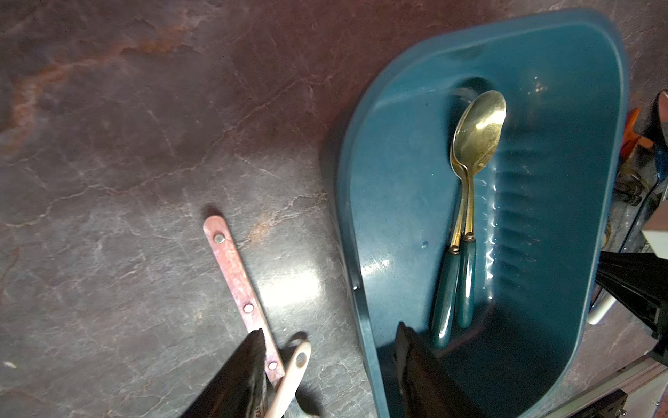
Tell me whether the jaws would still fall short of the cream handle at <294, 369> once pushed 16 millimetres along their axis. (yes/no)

Yes.

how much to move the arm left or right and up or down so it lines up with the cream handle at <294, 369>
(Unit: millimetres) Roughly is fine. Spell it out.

Twenty-six millimetres left, eighty-two millimetres down.

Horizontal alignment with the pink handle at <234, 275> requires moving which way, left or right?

Left.

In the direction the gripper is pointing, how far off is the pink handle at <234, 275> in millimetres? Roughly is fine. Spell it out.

Forty-four millimetres.

